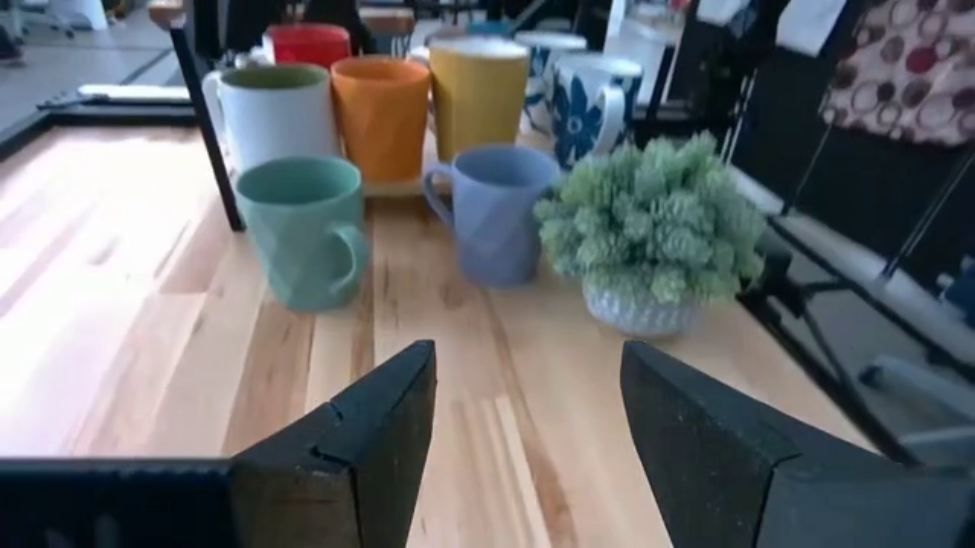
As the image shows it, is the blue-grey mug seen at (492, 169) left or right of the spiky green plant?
left
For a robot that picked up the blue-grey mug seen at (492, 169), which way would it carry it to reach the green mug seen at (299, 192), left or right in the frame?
left
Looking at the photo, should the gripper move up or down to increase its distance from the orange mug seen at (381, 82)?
down
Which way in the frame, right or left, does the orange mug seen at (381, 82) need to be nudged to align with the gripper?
right
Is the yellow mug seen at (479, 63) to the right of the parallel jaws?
nope
